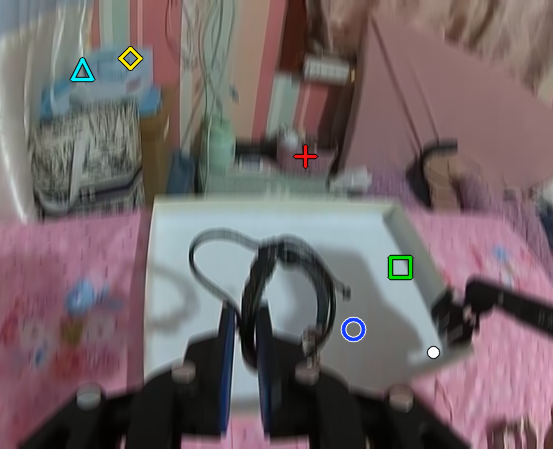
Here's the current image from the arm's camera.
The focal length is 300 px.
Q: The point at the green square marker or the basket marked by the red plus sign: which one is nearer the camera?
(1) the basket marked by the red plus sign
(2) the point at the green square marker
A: 2
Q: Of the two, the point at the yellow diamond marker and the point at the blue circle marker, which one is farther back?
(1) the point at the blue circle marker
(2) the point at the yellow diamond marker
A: 2
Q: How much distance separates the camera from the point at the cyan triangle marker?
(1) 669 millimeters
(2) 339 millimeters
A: 1
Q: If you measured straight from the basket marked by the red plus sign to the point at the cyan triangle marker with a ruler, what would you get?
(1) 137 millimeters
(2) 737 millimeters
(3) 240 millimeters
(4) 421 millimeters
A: 2
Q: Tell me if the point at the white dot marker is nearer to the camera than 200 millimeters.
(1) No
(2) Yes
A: 1
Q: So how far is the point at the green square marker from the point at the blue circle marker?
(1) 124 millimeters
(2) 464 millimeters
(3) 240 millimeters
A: 1
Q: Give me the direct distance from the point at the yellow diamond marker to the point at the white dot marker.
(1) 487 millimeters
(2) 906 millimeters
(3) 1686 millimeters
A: 2
